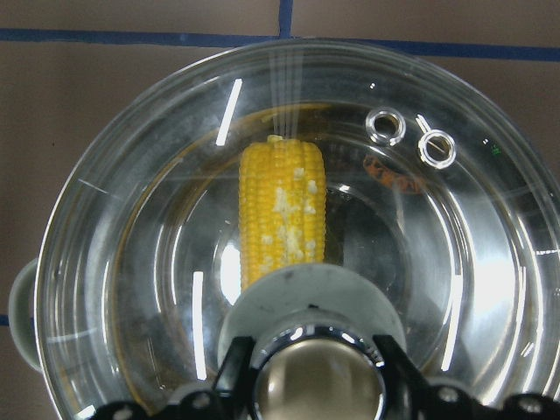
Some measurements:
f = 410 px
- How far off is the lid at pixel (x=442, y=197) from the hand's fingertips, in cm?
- 13.0cm
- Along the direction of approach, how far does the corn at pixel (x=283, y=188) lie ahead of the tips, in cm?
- 7.0cm
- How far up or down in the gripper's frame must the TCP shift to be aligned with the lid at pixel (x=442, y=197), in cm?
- up: 5.6cm
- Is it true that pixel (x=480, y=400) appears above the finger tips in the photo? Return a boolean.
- false
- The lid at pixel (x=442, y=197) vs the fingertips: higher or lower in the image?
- higher
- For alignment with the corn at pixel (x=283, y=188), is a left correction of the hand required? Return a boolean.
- true
